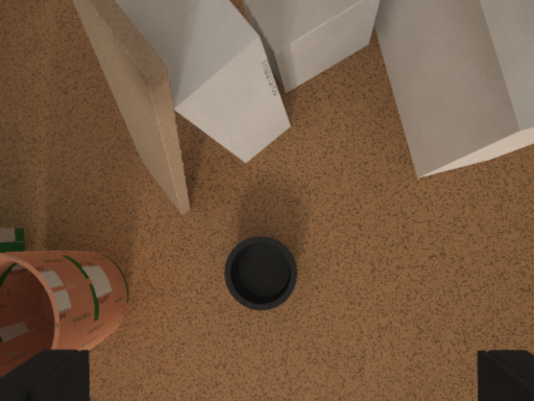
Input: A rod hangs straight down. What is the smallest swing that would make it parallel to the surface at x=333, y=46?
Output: 0°
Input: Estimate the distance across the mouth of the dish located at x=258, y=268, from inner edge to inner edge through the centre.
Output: 4.3 cm
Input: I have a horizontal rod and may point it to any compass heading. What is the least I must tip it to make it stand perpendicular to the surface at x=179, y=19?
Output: 90°
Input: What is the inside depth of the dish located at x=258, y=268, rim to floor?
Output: 1.7 cm
